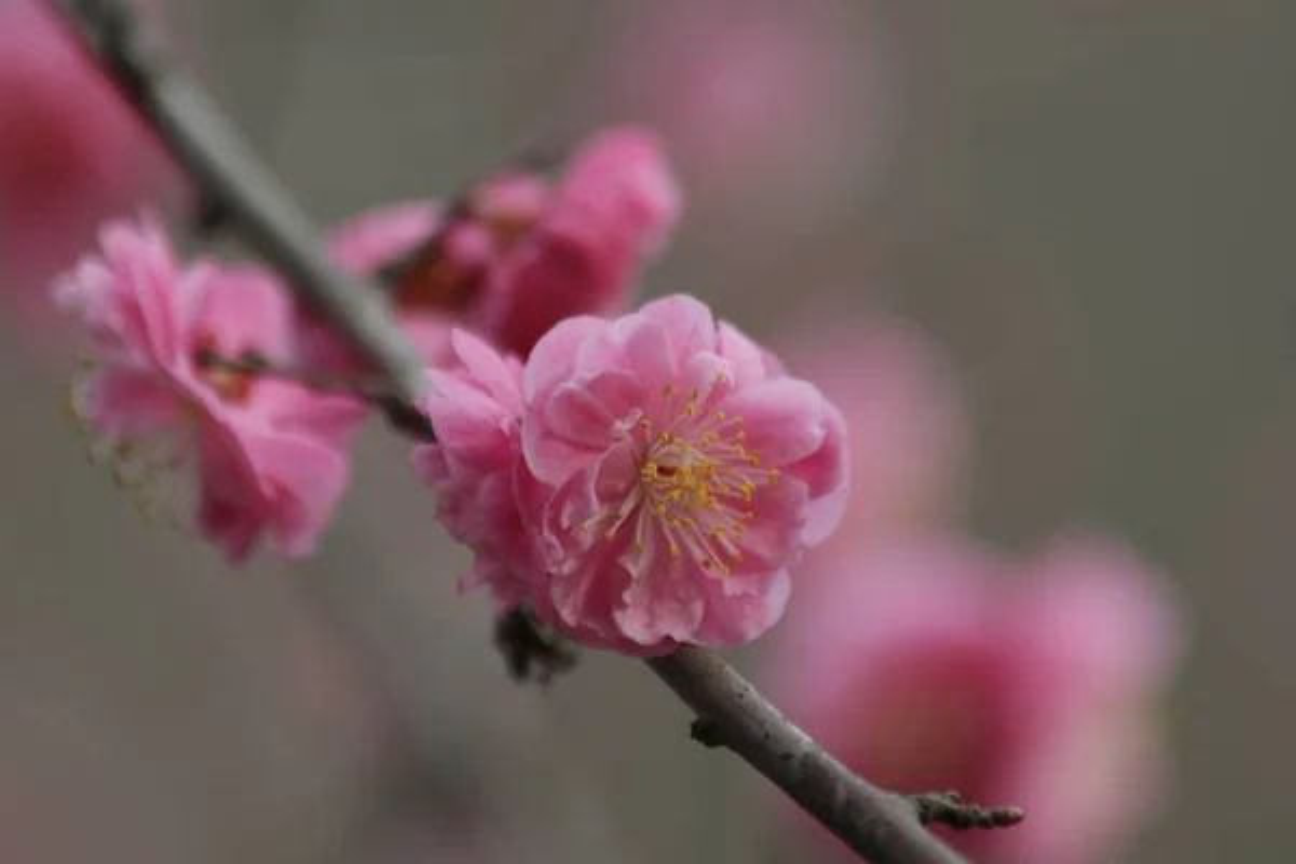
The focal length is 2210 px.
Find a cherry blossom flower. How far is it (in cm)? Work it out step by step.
Location: (640, 478)
Edge pixels: (420, 452), (843, 504)
Size in the image = √((843 - 420)² + (504 - 452)²) = 426 px
True size ≈ 3.1 cm
Depth = focal length × true size / size in the image = 2210 × 3.1 / 426 = 16.1 cm
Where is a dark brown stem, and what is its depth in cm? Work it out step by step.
Location: (331, 385)
Edge pixels: (201, 351), (430, 422)
Size in the image = √((430 - 201)² + (422 - 351)²) = 240 px
True size ≈ 1.9 cm
Depth = focal length × true size / size in the image = 2210 × 1.9 / 240 = 17.5 cm
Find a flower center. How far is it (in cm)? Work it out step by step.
Location: (694, 482)
Edge pixels: (694, 392), (698, 564)
Size in the image = √((698 - 694)² + (564 - 392)²) = 172 px
True size ≈ 1.3 cm
Depth = focal length × true size / size in the image = 2210 × 1.3 / 172 = 16.7 cm
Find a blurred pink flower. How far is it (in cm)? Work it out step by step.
Location: (519, 249)
Edge pixels: (303, 327), (675, 193)
Size in the image = √((675 - 303)² + (327 - 193)²) = 395 px
True size ≈ 3.8 cm
Depth = focal length × true size / size in the image = 2210 × 3.8 / 395 = 21.3 cm
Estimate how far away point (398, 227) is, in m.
0.223
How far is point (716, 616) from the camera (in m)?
0.155
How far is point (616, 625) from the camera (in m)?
0.152
